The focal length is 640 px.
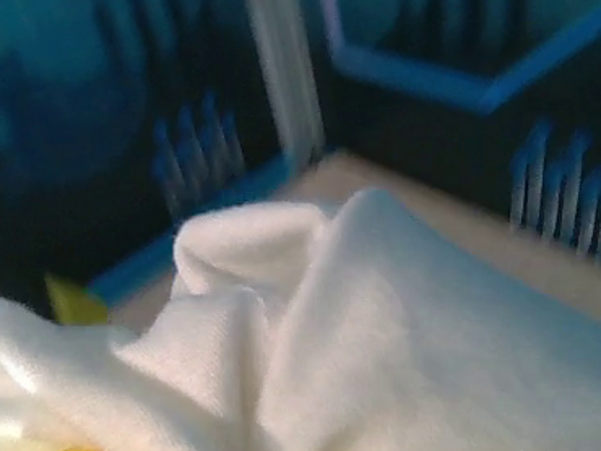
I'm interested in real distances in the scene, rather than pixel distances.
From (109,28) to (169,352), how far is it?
2.130ft

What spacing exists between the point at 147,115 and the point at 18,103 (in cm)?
15.3

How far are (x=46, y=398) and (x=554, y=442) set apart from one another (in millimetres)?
58

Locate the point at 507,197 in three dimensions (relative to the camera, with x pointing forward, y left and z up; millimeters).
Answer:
(691, -216, 31)

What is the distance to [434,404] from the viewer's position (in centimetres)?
7.2

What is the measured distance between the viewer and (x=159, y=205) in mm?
792

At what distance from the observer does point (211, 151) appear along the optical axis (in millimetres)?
817

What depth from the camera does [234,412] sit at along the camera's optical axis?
74 millimetres

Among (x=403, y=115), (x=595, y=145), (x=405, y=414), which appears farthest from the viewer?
(x=403, y=115)

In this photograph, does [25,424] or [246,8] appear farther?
[246,8]

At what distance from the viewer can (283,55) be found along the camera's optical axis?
2.648 feet

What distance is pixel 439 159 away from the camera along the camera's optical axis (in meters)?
0.736

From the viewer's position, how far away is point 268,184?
896mm

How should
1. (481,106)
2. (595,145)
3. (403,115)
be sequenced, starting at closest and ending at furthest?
1. (595,145)
2. (481,106)
3. (403,115)

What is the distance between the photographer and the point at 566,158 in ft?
1.998

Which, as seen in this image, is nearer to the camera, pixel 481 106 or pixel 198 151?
pixel 481 106

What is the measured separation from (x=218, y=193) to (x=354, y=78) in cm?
23.6

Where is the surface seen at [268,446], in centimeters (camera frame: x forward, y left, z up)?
(7.2, 0.4, -2.5)

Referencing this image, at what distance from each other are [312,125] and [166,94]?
0.731ft

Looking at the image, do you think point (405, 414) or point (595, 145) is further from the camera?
point (595, 145)

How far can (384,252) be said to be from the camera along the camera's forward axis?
0.292 feet

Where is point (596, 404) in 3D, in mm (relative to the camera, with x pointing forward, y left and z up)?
(71, -31, -19)

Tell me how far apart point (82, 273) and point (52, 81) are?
0.781 feet
